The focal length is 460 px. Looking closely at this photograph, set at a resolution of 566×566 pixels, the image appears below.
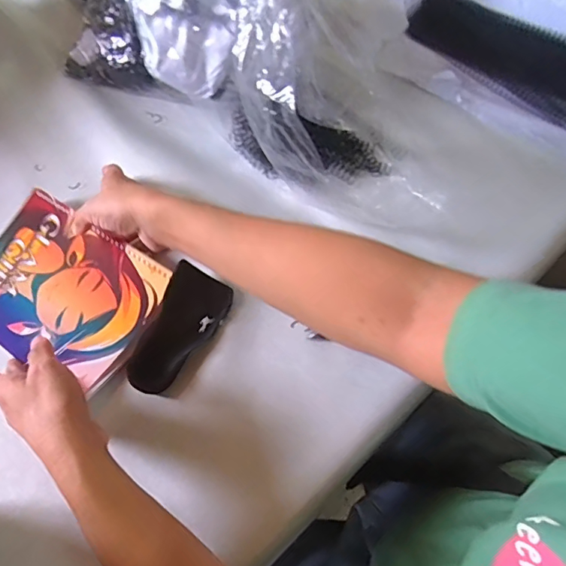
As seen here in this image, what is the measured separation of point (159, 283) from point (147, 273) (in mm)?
16

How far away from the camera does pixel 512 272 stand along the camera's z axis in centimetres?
45.6

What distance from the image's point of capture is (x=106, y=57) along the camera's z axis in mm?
531

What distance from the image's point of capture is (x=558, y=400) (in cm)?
22.5

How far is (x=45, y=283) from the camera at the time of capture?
43.4 cm

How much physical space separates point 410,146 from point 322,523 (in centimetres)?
44.6

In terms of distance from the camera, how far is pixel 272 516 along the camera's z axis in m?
0.36

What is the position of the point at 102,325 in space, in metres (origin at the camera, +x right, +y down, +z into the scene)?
(-0.168, 0.039, 0.415)

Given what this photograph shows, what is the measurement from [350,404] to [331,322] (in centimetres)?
11.9

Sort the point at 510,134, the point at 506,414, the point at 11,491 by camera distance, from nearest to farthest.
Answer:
the point at 506,414 < the point at 11,491 < the point at 510,134

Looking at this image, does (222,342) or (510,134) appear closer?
(222,342)

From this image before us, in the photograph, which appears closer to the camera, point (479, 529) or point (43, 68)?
point (479, 529)

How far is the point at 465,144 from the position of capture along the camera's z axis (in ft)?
1.72

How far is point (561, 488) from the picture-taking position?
28.2cm

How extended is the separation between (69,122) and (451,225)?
1.457ft

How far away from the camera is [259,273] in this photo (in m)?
0.32

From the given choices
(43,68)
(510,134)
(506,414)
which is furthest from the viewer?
(43,68)

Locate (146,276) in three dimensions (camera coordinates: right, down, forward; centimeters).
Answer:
(-13.0, -0.6, 42.8)

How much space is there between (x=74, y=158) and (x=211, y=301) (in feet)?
0.84

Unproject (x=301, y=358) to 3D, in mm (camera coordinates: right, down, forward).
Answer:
(15, 67, 413)

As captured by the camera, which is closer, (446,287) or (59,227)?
(446,287)

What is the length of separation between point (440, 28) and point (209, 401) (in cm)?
49.8

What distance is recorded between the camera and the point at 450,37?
56.3 centimetres
